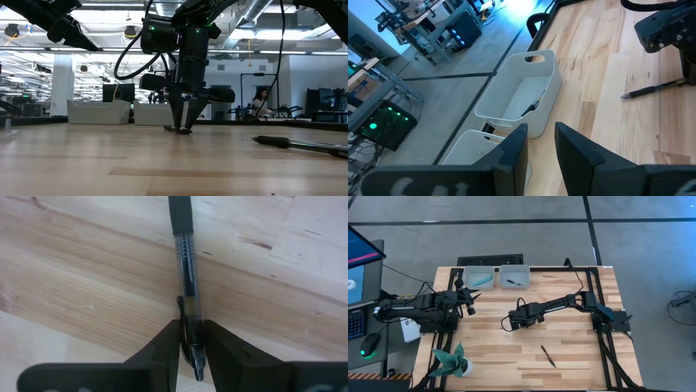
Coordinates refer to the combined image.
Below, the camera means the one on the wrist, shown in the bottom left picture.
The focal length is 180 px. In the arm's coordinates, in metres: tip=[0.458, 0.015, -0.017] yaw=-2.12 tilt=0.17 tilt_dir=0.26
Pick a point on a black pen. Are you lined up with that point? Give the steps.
Black pen: pixel (186, 294)
Where the gripper would land: (191, 324)
Gap right in the image ≈ -0.002 m
Gap up in the image ≈ 0.023 m
Image right, in the arm's axes = (cos(yaw), sin(yaw)) = (cos(-2.12), sin(-2.12)) = (-0.522, -0.853)
Image up, in the arm's axes = (-sin(yaw), cos(yaw)) = (0.853, -0.522)
Move = gap right × image right + gap up × image up = -0.002 × (-0.522, -0.853) + 0.023 × (0.853, -0.522) = (0.021, -0.010) m
New position = tip + move = (0.458, 0.015) + (0.021, -0.010) = (0.479, 0.005) m
Distance to move = √(0.021² + (-0.010)²) = 0.023 m
Lined up (within 0.02 m)? 0.023 ≥ 0.02, so no
